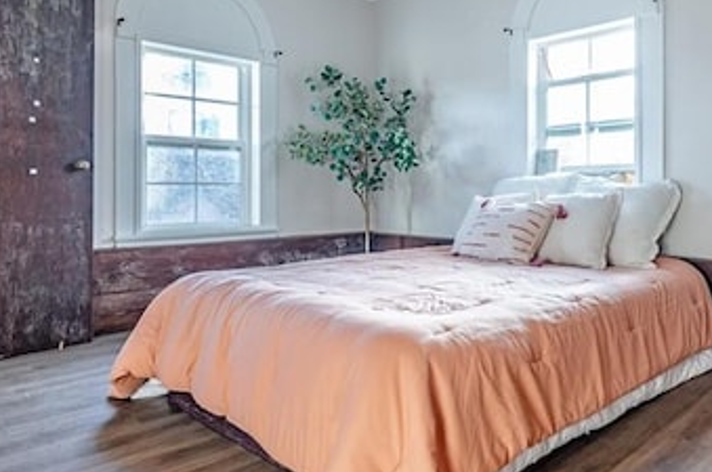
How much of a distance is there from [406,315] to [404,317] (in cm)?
4

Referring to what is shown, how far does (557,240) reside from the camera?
2.74 metres

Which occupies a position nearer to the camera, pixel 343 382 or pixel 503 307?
pixel 343 382

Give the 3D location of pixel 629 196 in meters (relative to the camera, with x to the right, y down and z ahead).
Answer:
(1.52, -0.22, 2.76)

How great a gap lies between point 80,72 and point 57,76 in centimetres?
12

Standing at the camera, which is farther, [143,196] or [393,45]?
[393,45]

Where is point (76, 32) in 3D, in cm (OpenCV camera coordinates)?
(-162, -125, 356)

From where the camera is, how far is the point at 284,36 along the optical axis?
4386 mm

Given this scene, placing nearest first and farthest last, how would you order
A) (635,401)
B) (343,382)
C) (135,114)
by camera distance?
(343,382) < (635,401) < (135,114)

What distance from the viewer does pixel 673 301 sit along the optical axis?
2.33m

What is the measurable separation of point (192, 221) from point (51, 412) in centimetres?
174

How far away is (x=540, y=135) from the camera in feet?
11.7

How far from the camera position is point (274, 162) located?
174 inches

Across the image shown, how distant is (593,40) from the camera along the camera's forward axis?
3221 millimetres

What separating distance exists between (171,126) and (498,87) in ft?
7.62

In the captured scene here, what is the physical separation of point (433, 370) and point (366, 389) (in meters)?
0.17

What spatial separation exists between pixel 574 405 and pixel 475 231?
1.40m

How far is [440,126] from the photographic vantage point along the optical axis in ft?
14.3

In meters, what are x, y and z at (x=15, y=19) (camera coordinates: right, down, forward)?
(-1.84, -1.23, 3.37)

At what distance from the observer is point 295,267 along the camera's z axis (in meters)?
2.74

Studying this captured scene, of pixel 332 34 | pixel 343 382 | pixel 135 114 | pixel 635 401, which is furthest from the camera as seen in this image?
pixel 332 34

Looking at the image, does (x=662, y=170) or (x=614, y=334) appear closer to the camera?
(x=614, y=334)

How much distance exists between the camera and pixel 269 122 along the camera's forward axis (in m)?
4.36
